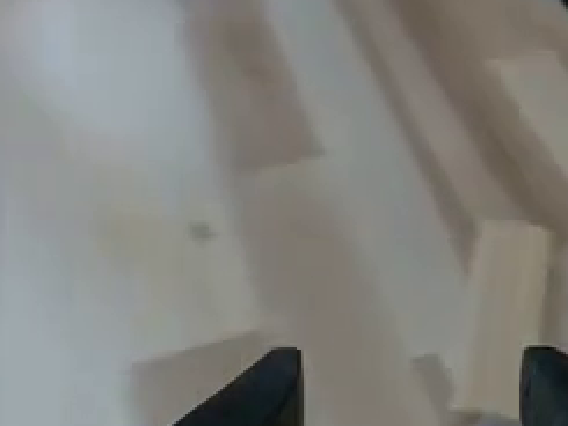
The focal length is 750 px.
The pale natural-wood rectangular block at pixel (506, 269) width? -> 2.4 centimeters.
